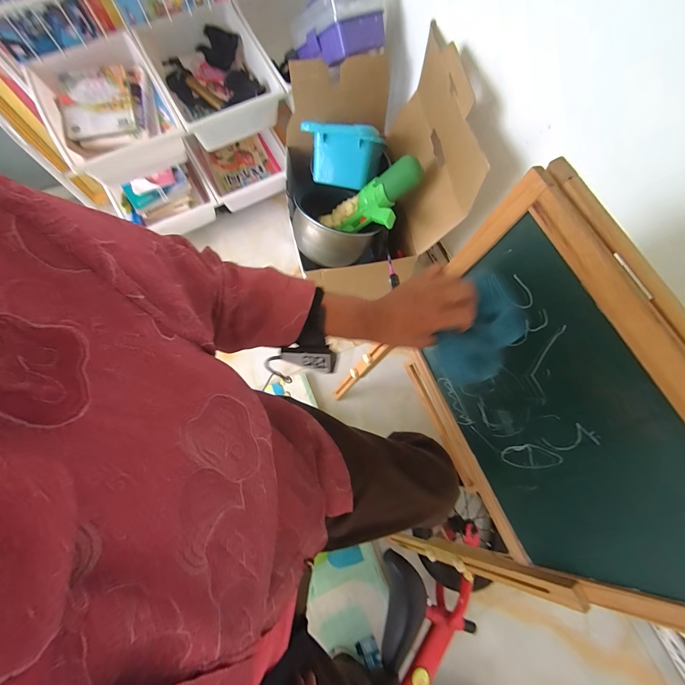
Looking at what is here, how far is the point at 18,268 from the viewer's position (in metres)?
0.144

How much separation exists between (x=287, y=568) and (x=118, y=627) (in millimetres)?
190

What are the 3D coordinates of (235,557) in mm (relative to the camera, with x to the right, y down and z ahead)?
(-70, 143, 219)

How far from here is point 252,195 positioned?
44.70 inches

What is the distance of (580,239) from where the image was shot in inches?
11.08

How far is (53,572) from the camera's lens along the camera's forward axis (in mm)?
123

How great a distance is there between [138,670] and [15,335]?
0.546ft

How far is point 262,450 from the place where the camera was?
27.4 cm

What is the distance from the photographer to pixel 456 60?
0.697 m

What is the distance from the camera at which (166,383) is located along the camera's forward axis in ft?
0.707

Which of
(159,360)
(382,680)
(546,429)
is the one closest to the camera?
(159,360)

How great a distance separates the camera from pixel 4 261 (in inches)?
5.51

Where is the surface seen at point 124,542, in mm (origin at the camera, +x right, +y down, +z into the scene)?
(-107, 98, 163)

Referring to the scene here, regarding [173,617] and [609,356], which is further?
[609,356]

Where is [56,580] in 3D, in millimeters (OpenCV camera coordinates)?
(-106, 88, 124)

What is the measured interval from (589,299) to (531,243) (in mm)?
81

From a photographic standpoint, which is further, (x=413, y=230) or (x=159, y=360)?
(x=413, y=230)

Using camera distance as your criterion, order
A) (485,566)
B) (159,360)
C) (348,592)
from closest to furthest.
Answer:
(159,360)
(485,566)
(348,592)

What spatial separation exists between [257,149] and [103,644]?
136.3 cm

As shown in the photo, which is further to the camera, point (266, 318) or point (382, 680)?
point (382, 680)

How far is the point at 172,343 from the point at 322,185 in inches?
30.37

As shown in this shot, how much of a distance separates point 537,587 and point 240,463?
457 millimetres

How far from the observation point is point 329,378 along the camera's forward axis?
1.083m
